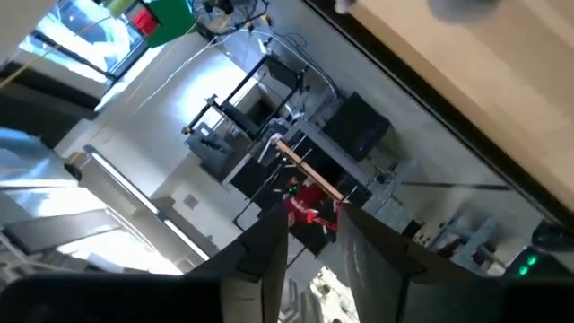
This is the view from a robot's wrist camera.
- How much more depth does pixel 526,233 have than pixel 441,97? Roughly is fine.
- 249 cm
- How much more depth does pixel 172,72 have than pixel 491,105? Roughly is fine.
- 374 cm
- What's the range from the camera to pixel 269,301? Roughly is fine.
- 7 cm
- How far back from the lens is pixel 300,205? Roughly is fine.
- 354 cm
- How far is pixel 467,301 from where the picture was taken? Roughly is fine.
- 4 cm
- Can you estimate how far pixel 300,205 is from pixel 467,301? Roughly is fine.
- 353 cm
